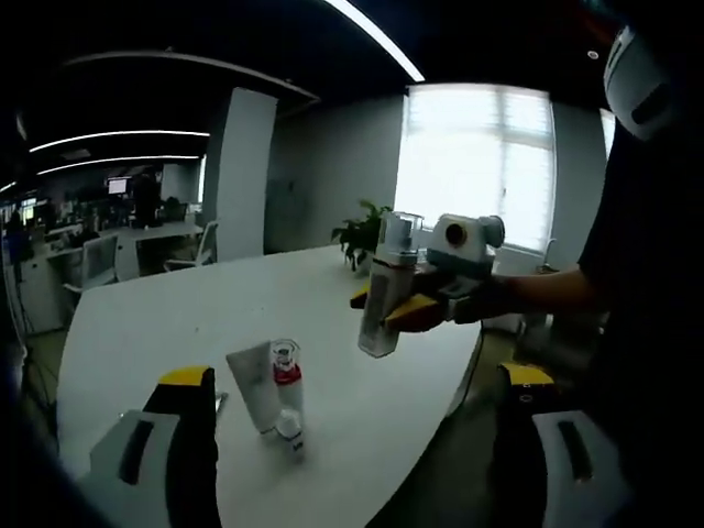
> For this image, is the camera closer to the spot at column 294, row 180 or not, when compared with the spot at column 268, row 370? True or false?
False
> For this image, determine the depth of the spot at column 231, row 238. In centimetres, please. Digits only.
278
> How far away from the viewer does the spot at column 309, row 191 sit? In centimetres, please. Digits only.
331
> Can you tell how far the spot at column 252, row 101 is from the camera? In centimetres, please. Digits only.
235
